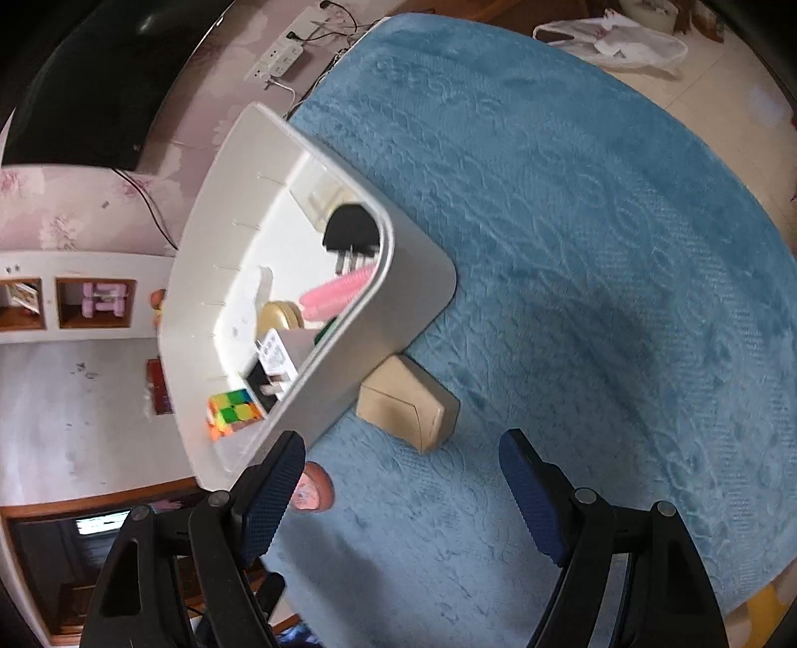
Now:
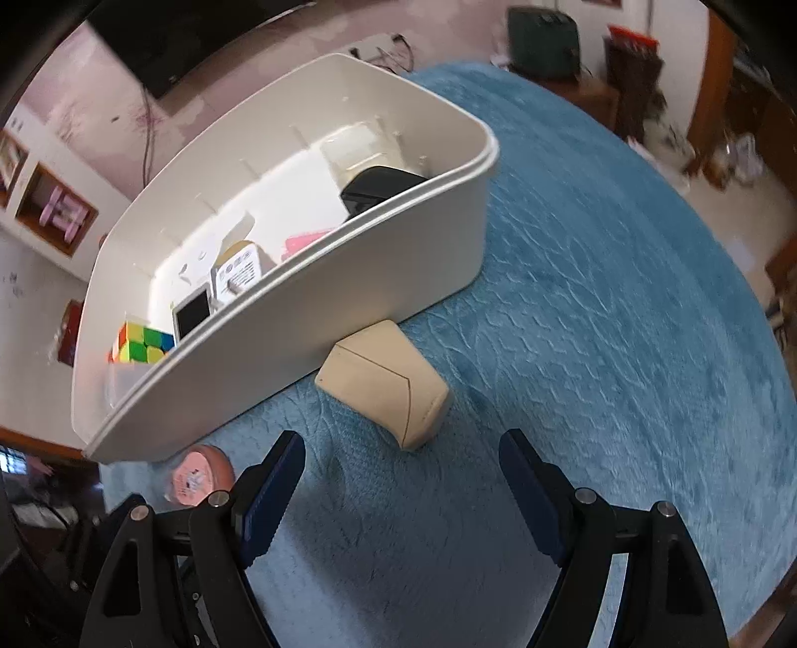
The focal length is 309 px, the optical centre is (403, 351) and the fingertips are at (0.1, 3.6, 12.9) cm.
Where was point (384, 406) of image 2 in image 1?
[402, 428]
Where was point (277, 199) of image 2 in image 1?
[280, 247]
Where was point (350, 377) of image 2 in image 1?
[376, 409]
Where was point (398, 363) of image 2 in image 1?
[406, 394]
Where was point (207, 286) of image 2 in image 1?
[259, 355]
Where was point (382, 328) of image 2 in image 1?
[390, 364]
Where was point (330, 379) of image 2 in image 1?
[364, 412]
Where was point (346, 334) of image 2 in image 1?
[368, 373]
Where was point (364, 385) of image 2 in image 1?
[386, 414]
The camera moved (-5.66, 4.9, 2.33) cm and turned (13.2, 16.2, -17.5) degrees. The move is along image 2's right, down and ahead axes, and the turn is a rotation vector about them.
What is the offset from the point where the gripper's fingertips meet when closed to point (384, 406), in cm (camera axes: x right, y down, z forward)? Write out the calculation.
Same point in image 1: (402, 428)
Lens distortion: small
Corrected for the turn = (402, 428) rotated by (-13.2, -16.2, 17.5) degrees = (270, 497)
Disparity in x = 270 − 384 = -114 px
Pixels from centre = 270 − 403 = -133 px
Depth = (focal length × move right − pixels from centre × move ahead) ÷ disparity = (309 × (-5.66) − (-133) × 2.33) ÷ (-114) = (-1748.94 − (-309.89)) ÷ (-114) = -1439.05 ÷ (-114) = 12.6 cm
Right of the camera = (x − centre x) × depth ÷ focal length = (384 − 403) × 12.6 ÷ 309 = -0.8 cm
Down from the camera = (y − centre y) × depth ÷ focal length = (406 − 351) × 12.6 ÷ 309 = 2.2 cm
Offset = (right, down, depth) − fingertips = (-0.8, 2.2, 12.6) − (0.1, 3.6, 12.9) = (-0.9, -1.4, -0.3) cm
Would the fingertips close on that exact spot? maybe
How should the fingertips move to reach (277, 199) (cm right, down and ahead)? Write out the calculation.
Same point in image 1: (280, 247)
Lens distortion: too large to triangulate
Estimated depth ≈ 23.3 cm
Right of the camera ≈ -11.1 cm
Down from the camera ≈ -13.4 cm
Offset = (right, down, depth) − fingertips = (-11.1, -13.4, 23.3) − (0.1, 3.6, 12.9) = (-11.2, -17.0, 10.4) cm
Would the fingertips close on that exact spot? no
